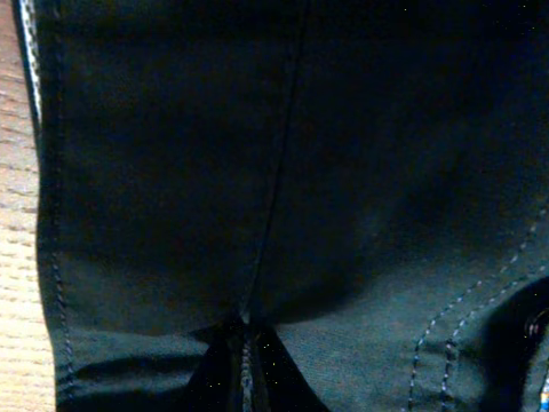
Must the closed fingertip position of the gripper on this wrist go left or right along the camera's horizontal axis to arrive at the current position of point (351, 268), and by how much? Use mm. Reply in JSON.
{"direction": "right", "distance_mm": 26}

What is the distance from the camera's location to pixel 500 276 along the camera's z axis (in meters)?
0.10

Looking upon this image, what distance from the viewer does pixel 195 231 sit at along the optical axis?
0.267ft

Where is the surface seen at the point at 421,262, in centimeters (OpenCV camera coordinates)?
(3.5, 1.4, 9.3)

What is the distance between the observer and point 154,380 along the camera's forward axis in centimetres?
9.8

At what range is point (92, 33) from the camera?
6.1cm

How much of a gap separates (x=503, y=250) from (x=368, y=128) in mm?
50

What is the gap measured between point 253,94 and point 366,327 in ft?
0.22

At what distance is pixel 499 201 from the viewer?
3.55 inches

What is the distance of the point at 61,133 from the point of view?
0.07 m

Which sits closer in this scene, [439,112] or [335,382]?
[439,112]

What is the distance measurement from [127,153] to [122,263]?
0.085 feet

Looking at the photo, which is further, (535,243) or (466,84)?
(535,243)

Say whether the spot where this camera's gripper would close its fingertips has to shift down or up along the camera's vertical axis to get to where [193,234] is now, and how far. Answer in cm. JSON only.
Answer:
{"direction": "up", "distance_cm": 2.8}

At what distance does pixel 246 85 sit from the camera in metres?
0.07

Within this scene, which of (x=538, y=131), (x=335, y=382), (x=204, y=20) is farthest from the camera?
(x=335, y=382)

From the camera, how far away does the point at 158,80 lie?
0.07 m

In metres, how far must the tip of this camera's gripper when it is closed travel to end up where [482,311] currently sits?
0.07

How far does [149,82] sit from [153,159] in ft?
0.05

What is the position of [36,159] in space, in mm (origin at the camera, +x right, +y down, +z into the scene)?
(-48, -9, 70)

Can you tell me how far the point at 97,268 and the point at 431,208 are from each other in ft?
0.25

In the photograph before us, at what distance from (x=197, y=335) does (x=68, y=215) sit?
43mm

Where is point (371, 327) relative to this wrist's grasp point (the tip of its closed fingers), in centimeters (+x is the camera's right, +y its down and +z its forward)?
(3.3, -0.1, 0.5)

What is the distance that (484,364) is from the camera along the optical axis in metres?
0.12

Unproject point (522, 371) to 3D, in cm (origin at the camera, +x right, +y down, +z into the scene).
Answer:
(7.6, 5.1, 11.9)

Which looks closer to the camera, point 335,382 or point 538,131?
point 538,131

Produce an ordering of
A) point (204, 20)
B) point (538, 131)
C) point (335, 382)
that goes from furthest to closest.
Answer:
1. point (335, 382)
2. point (538, 131)
3. point (204, 20)
